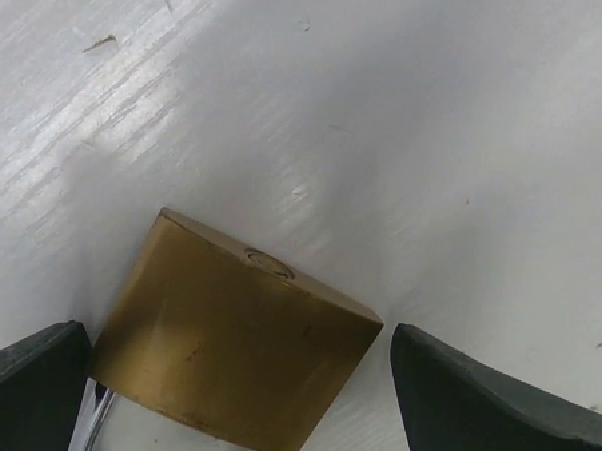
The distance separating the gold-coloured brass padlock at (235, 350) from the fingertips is 1.5 centimetres.
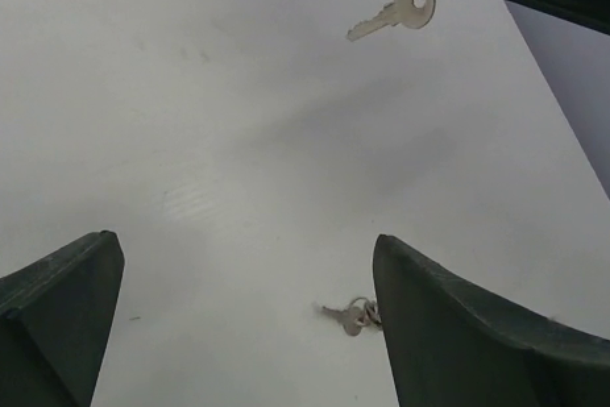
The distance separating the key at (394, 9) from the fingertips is 12.2 centimetres.
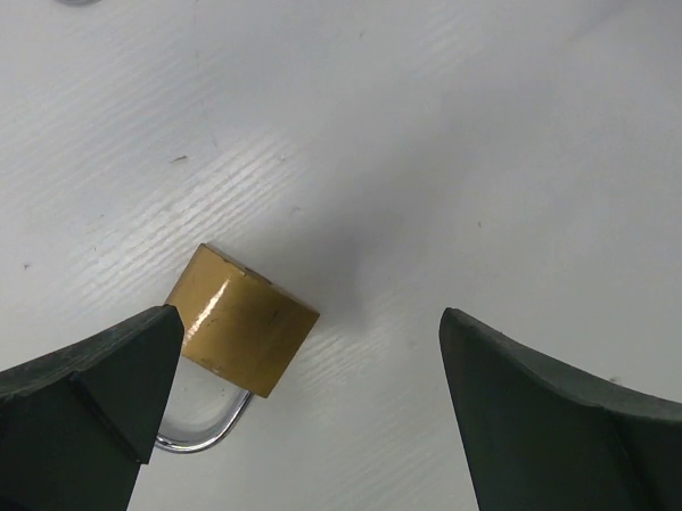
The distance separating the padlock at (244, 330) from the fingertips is 6.9 centimetres.
